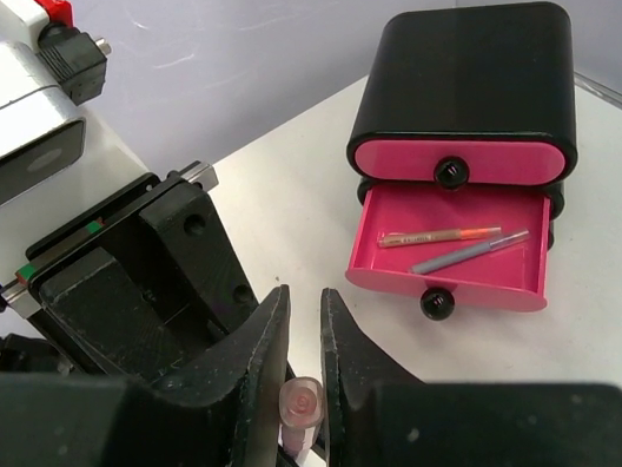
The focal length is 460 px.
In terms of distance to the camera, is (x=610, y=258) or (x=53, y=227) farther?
(x=610, y=258)

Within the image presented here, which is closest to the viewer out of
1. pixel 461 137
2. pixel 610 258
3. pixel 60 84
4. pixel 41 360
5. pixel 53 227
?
pixel 60 84

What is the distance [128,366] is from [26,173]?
65 millimetres

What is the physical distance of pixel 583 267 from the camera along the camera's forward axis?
0.475 m

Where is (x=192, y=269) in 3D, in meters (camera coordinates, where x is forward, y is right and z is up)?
(0.158, -0.040, -0.012)

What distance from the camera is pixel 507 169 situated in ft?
1.287

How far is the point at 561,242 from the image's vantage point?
19.59 inches

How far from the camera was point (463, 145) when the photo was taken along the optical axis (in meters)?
0.384

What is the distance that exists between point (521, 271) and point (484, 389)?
42.0cm

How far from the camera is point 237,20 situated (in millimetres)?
656

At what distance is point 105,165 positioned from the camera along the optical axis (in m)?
0.155

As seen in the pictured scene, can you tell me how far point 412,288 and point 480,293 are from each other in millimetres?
59

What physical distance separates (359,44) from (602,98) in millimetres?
378

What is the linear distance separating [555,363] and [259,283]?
0.336 meters

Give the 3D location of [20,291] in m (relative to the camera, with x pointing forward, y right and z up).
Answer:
(0.143, -0.089, -0.018)

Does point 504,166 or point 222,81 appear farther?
point 222,81

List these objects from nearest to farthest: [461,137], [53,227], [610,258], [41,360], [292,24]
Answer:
1. [53,227]
2. [461,137]
3. [41,360]
4. [610,258]
5. [292,24]

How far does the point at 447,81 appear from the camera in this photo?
1.388 ft

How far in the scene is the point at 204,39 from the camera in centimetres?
65.2

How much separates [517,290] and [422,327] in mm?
135

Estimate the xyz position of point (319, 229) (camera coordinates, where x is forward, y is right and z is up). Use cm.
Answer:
(59.7, 1.2, 0.5)

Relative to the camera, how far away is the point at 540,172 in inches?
15.15

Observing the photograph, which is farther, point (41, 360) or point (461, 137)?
point (41, 360)
